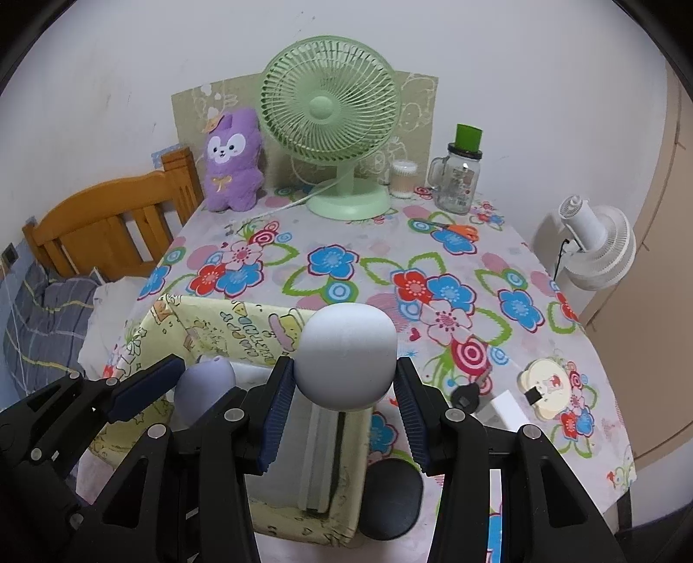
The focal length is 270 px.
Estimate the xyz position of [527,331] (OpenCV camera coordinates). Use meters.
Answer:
(0.249, 0.047, 0.297)

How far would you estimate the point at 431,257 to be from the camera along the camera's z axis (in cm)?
40.2

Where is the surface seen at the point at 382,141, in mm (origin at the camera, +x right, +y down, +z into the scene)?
(59, -236, 354)

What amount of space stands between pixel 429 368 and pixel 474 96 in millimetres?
598

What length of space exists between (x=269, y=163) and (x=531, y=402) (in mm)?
657

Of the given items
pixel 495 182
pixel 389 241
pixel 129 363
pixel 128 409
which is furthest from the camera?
pixel 495 182

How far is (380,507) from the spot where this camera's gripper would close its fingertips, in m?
0.136

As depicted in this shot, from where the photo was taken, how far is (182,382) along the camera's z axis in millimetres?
125

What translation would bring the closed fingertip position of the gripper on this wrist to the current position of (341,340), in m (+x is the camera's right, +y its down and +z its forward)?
(-0.002, -0.017, -0.012)

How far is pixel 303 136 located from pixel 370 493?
0.437 meters

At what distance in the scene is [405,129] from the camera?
50.5cm

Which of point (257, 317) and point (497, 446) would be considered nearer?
point (497, 446)

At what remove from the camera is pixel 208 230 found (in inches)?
18.28

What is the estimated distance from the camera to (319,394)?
0.356 ft

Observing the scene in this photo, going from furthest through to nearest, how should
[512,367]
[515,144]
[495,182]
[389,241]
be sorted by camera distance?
[495,182] > [515,144] > [389,241] > [512,367]

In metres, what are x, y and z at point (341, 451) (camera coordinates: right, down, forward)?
(-0.002, 0.108, 0.165)

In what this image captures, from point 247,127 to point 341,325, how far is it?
513mm

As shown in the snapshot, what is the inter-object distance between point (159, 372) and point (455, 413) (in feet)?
0.465

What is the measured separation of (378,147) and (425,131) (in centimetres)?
24.7

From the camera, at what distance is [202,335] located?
0.231m

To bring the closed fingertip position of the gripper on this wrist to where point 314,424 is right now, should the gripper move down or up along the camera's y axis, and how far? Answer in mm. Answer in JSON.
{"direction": "down", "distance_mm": 59}

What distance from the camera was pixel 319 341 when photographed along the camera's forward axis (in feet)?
0.389

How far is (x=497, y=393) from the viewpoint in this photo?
0.243 metres

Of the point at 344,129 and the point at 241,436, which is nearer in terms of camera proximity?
the point at 241,436

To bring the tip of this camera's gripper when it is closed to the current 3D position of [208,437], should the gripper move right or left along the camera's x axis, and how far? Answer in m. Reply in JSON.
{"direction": "left", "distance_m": 0.041}

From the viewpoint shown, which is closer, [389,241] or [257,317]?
[257,317]

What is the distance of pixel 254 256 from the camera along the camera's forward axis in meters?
0.403
